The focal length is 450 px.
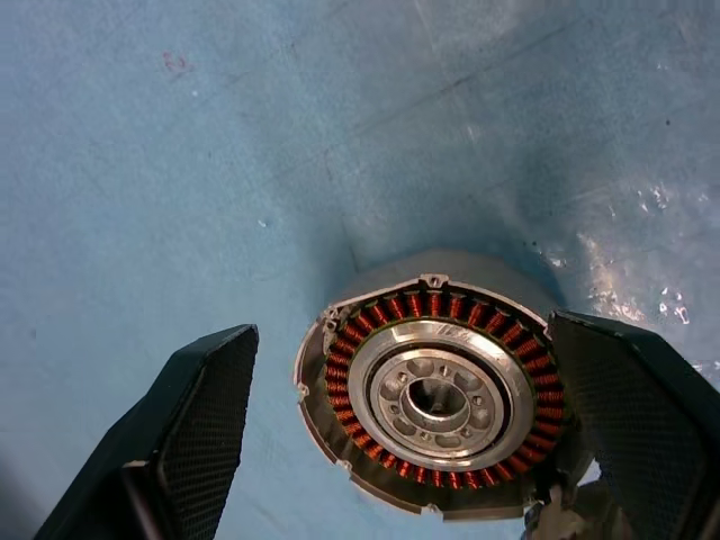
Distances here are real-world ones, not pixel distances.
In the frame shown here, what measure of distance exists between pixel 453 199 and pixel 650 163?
2.10 inches

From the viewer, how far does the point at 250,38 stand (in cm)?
13.7

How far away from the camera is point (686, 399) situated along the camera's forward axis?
0.063 m

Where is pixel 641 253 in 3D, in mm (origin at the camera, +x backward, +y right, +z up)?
(-128, 82, 7)

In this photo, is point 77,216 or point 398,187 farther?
point 77,216

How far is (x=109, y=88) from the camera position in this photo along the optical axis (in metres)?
0.167

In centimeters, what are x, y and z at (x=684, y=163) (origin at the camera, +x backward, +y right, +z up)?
(-11.5, 8.6, 3.0)

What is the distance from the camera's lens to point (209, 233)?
0.181 meters

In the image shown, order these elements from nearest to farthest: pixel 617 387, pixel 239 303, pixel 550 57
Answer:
pixel 617 387 → pixel 550 57 → pixel 239 303

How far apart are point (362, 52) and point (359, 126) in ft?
0.069

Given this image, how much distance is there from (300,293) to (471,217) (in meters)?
0.073

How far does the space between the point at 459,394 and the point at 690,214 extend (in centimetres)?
8.1

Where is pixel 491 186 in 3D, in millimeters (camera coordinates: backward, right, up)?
(-133, 39, 27)

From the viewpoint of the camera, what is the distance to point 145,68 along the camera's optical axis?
157 mm

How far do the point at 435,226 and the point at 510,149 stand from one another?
3.3cm

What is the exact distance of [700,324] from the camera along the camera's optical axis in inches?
5.24

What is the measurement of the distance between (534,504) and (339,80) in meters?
0.142

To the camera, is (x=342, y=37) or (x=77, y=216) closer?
(x=342, y=37)

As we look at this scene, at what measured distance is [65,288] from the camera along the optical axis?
23.6cm

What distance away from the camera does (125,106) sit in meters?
0.168

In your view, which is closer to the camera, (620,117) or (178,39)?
(620,117)

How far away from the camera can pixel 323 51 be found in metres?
0.131

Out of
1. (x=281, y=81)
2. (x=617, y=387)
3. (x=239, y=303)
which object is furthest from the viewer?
(x=239, y=303)
